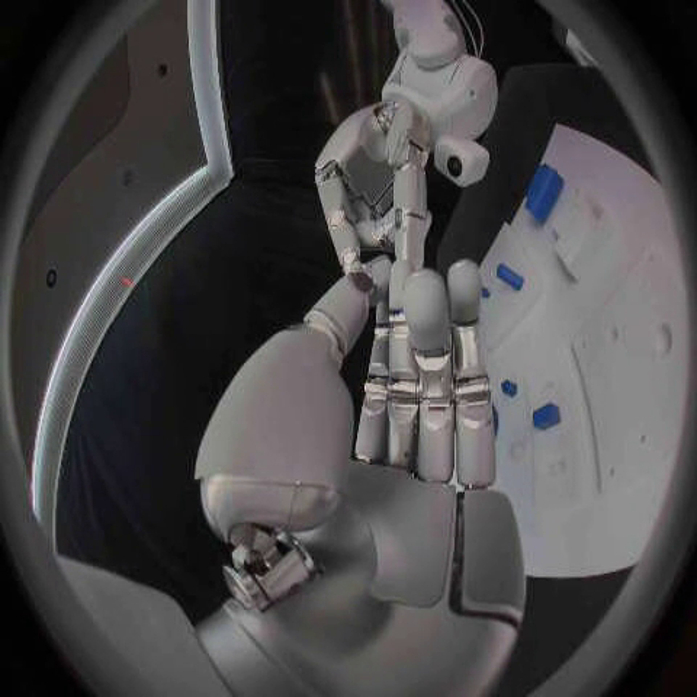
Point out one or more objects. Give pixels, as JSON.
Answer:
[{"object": "board", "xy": [609, 362]}]

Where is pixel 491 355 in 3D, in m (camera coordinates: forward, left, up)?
(0.259, -0.217, -0.007)

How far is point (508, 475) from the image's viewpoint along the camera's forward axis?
162 mm

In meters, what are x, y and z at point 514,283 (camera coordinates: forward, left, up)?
(0.201, -0.215, 0.068)

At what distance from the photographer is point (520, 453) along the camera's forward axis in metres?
0.155

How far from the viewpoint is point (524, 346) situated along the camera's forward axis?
191 mm

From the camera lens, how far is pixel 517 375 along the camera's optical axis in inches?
7.68

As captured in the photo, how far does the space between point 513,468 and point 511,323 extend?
0.156 metres

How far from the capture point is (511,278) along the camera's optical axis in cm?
19.9

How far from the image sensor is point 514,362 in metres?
0.205

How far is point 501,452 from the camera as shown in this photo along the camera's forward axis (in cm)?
18.5

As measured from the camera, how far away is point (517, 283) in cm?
20.0
